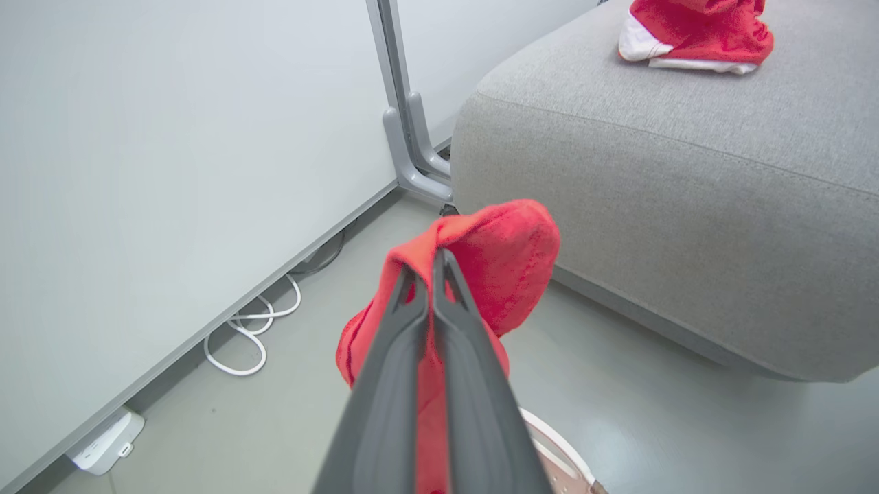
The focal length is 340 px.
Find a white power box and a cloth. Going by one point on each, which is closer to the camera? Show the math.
White power box: at (105, 444), depth ≈ 48.3 cm
Cloth: at (703, 35), depth ≈ 34.7 cm
Comparison: 34.7 < 48.3
Closer to the camera: cloth
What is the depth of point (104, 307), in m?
0.43
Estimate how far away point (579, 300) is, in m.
0.59
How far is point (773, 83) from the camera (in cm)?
32.4
